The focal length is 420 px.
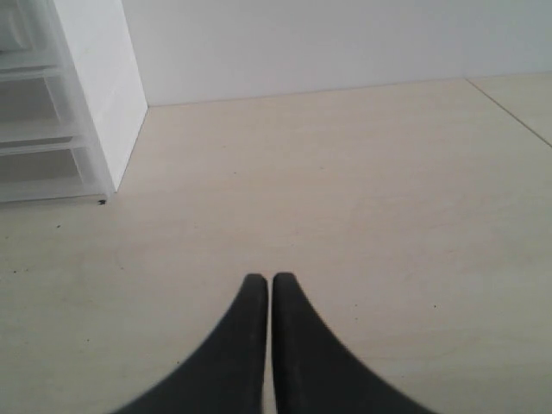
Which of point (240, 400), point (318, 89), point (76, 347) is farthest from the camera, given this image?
point (318, 89)

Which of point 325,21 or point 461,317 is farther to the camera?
point 325,21

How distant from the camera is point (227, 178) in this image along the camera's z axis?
0.488 m

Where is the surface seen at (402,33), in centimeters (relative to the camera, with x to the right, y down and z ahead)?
(18.8, -23.0, 63.0)

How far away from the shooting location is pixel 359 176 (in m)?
0.475

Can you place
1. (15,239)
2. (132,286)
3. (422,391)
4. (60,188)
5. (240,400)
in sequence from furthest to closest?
(60,188) → (15,239) → (132,286) → (422,391) → (240,400)

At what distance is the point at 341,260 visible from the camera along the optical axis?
0.369 metres

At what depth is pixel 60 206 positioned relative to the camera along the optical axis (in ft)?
1.512

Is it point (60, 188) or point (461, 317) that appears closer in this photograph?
point (461, 317)

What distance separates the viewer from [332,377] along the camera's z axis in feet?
0.228

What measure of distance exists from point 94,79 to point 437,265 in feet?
1.232

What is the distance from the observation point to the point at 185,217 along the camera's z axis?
16.99 inches

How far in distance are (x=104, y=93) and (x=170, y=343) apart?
0.947 feet

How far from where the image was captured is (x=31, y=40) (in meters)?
0.375

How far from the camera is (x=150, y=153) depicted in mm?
546

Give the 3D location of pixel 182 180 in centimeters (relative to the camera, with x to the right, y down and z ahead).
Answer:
(-10.6, -1.0, 48.9)

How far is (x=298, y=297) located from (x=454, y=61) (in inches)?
26.10

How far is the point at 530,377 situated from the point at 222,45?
535 millimetres

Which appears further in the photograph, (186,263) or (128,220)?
(128,220)

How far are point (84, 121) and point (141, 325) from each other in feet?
0.700

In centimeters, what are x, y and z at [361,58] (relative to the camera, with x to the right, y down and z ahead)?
(13.2, -19.9, 64.8)

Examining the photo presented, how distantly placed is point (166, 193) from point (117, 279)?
12.7 centimetres

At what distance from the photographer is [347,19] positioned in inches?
24.11
